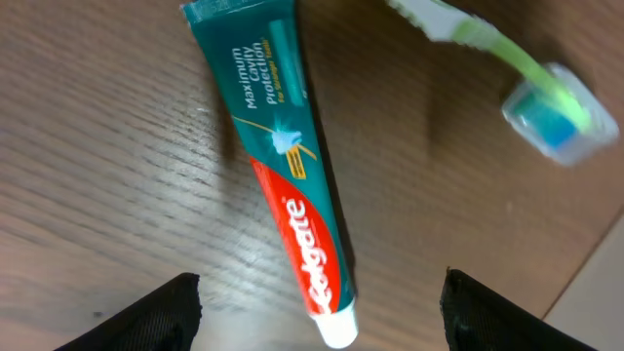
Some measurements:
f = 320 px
<question>How far forward along the gripper's pointing direction does the teal toothpaste tube seen at column 244, row 28 sit relative to the gripper's fingertips?
[A] 41 mm
[B] 82 mm
[C] 163 mm</question>
<answer>A</answer>
<question>If the jaws kept going straight ahead, would they pass within 40 mm of the teal toothpaste tube seen at column 244, row 28?
[A] Yes
[B] No</question>
<answer>B</answer>
